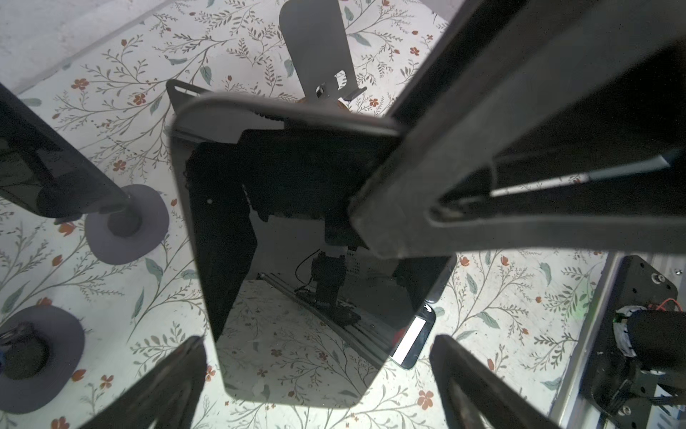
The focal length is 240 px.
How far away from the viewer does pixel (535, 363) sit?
27.4 centimeters
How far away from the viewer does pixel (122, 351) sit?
23.1 centimeters
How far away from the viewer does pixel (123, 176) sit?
27.6 centimeters
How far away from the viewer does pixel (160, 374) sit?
7.2 centimeters
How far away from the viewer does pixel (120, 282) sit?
24.7 centimeters
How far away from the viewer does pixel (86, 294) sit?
24.1 centimeters
